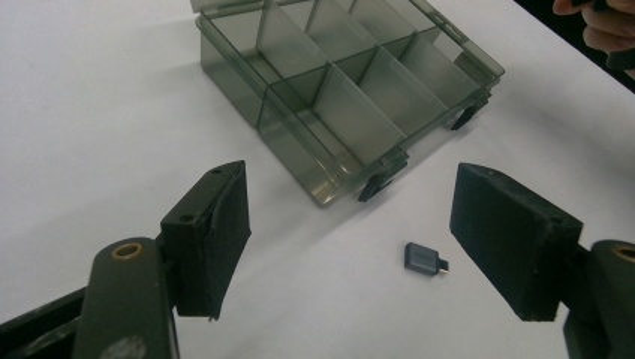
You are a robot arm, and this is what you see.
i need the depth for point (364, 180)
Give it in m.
0.169m
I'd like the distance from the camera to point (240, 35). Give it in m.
0.216m
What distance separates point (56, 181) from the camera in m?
0.149m
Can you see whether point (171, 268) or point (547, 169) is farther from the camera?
point (547, 169)
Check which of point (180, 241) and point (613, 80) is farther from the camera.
point (613, 80)
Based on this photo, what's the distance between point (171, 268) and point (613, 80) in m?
0.581m
